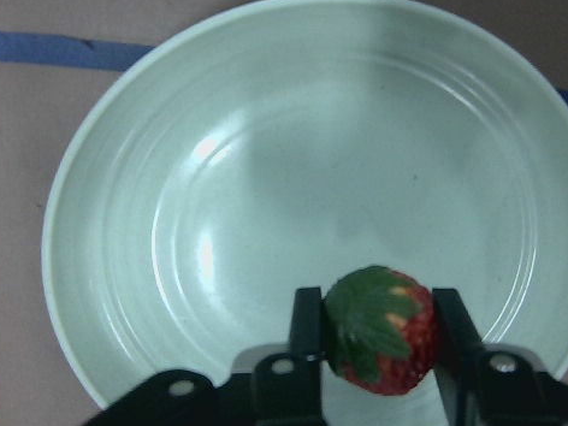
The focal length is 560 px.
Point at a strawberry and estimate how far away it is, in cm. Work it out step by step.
Location: (380, 335)
Opposite edges: (380, 266), (383, 393)
Apparent size = √((383 − 380)² + (393 − 266)²) = 127 px
Real size ≈ 3.1 cm
Depth = focal length × real size / apparent size = 560 × 3.1 / 127 = 13.7 cm
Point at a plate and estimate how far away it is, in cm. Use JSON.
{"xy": [308, 138], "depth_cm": 19.6}
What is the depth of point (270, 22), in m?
0.17
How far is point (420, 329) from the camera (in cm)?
13.3
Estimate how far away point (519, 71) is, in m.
0.18
